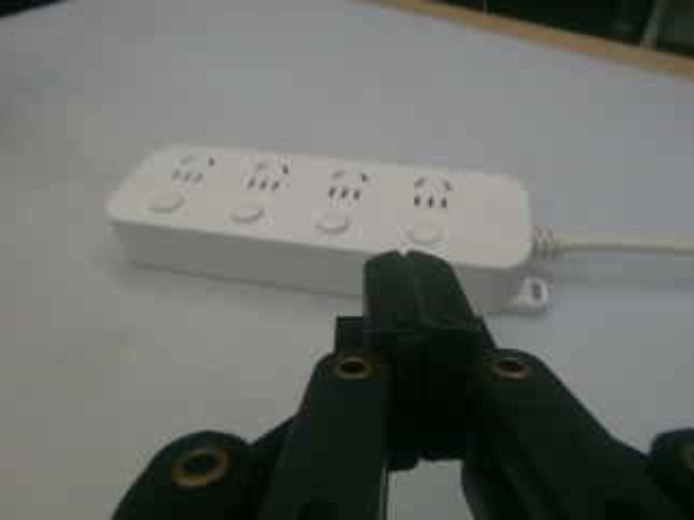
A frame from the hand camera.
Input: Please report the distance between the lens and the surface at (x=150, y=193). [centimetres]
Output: 23.3
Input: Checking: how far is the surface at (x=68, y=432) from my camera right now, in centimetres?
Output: 17.8
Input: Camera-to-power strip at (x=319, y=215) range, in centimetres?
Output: 21.5
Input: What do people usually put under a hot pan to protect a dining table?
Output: A trivet or heat-proof mat
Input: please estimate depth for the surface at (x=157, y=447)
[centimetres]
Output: 17.3
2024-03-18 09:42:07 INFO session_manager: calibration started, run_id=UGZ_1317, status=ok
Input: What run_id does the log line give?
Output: UGZ_1317
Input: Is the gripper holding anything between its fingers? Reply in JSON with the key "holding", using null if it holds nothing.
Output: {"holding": null}
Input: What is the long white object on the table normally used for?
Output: It is used to plug several electrical devices into one power source.
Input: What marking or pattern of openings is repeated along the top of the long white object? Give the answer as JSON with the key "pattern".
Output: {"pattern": "groups of small dark slots, two slanted above three upright"}
